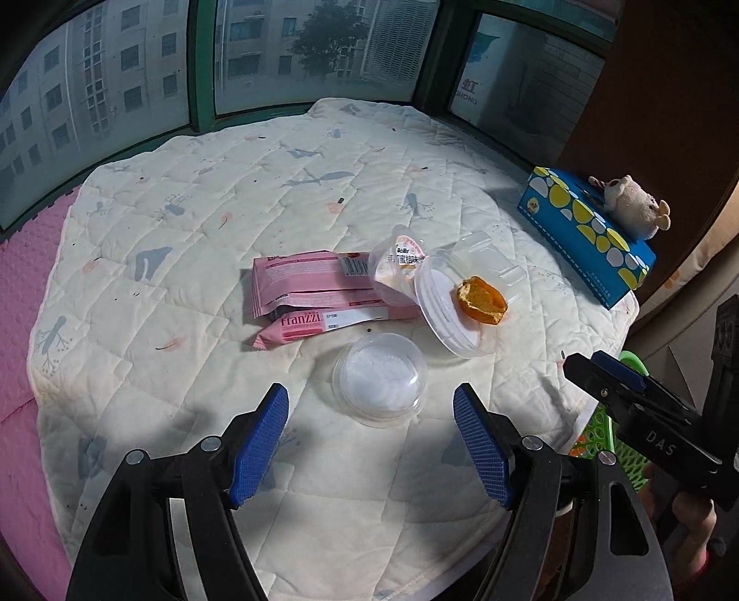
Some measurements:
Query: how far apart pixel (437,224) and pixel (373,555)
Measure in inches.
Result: Roughly 13.1 in
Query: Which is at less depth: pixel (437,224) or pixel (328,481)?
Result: Pixel (328,481)
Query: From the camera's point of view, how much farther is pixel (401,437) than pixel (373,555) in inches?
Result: Roughly 2.0 in
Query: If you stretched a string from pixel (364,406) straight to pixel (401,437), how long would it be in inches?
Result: Roughly 1.3 in
